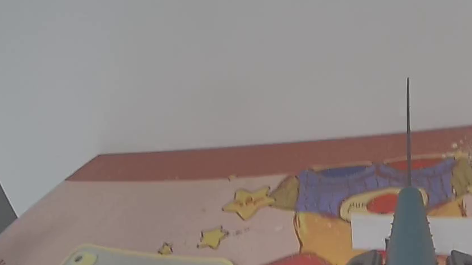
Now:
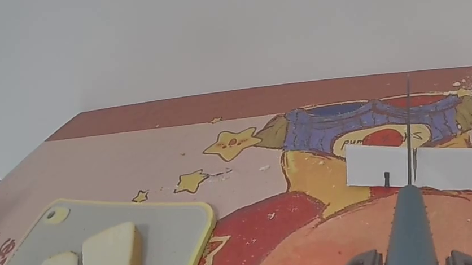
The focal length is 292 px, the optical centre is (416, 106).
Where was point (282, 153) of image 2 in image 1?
[294, 214]
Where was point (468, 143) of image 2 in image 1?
[461, 208]
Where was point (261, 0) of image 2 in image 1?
[273, 65]
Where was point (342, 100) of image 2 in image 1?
[349, 161]
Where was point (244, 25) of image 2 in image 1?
[258, 87]
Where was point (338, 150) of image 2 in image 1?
[344, 213]
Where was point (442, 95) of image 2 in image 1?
[441, 157]
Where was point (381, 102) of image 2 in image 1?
[384, 164]
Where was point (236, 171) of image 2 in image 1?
[253, 230]
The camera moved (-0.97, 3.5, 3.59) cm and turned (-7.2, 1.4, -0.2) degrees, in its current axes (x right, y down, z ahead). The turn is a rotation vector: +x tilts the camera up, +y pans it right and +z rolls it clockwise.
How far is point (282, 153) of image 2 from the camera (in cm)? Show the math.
Match in image 1: (294, 214)
Lens distortion: too large to triangulate
Depth by eye ~ 27.6 cm
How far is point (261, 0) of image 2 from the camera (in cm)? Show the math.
Match in image 1: (273, 65)
Lens distortion: too large to triangulate
Depth by eye ~ 37.8 cm
